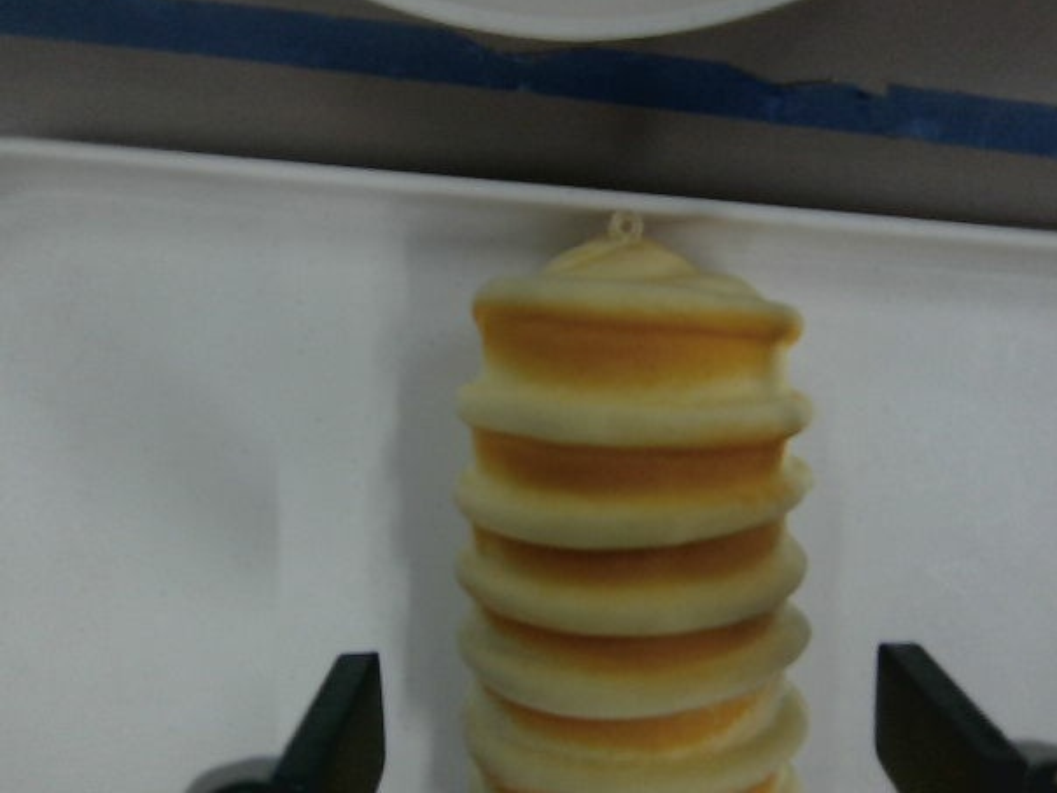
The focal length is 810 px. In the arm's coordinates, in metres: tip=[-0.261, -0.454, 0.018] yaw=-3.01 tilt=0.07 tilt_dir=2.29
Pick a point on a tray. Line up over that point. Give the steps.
Tray: at (238, 347)
Spot straight below the gripper: (623, 665)
Gap right in the image ≈ -0.075 m
Gap up in the image ≈ 0.063 m
Image right, in the arm's axes = (cos(yaw), sin(yaw)) = (cos(-3.01), sin(-3.01)) = (-0.991, -0.131)
Image up, in the arm's axes = (-sin(yaw), cos(yaw)) = (0.131, -0.991)
Move = gap right * image right + gap up * image up = -0.075 * (-0.991, -0.131) + 0.063 * (0.131, -0.991) = (0.083, -0.053) m
New position = tip + move = (-0.261, -0.454) + (0.083, -0.053) = (-0.178, -0.507) m
Length of the move = sqrt(0.083^2 + (-0.053)^2) = 0.098 m
Lined up before moving (within 0.02 m)? 0.098 >= 0.02, so no
